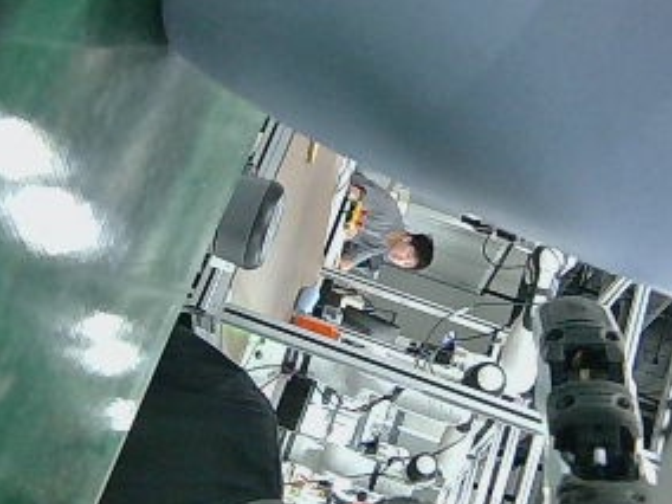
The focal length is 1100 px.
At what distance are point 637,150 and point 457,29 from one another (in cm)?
3.1

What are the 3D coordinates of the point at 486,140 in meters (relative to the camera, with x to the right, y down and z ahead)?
(0.023, -0.017, 0.165)

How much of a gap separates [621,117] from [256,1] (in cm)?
6.1

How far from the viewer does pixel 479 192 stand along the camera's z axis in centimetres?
17.6

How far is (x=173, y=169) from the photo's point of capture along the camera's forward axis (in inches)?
9.27

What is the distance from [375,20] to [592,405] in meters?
0.072

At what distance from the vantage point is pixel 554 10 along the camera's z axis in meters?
0.151

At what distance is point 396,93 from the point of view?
16.9 centimetres

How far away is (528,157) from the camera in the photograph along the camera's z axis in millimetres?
162

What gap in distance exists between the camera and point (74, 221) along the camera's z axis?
17.9 centimetres

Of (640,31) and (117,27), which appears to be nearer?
(640,31)

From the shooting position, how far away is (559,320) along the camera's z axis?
19.6cm

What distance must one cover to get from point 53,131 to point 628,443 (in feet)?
0.339

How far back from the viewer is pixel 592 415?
0.180 meters

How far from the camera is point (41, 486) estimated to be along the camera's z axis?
0.706 feet

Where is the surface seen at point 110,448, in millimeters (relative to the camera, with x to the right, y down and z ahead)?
(-56, 49, 270)

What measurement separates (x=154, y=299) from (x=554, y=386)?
110 millimetres

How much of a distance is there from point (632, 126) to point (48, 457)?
12.9cm

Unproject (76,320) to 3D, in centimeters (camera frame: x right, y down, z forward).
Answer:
(-4.7, 1.3, 20.1)
